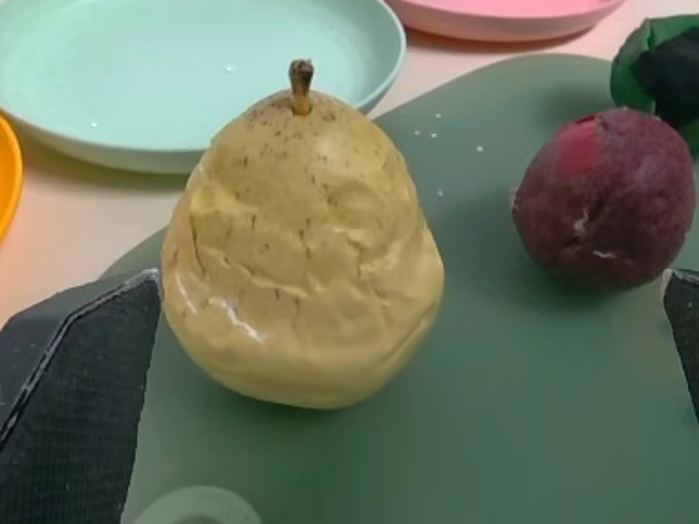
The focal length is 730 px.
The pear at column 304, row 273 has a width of 6.9 centimetres.
